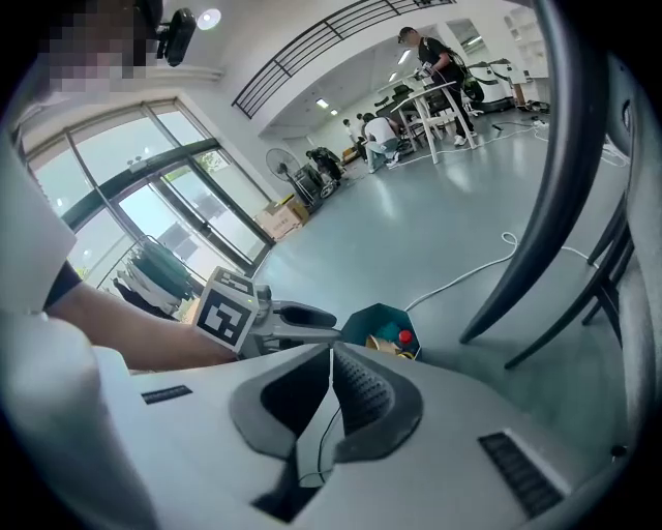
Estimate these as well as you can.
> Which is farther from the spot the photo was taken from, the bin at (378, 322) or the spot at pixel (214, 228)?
Farther: the spot at pixel (214, 228)
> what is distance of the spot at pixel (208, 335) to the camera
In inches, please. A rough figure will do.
The spot at pixel (208, 335) sits about 6 in away.
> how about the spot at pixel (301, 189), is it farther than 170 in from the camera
No
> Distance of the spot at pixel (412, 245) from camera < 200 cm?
Yes
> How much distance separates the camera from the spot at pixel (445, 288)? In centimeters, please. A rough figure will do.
56 cm.
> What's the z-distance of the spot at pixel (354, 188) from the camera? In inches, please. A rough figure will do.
Roughly 93 in from the viewpoint.
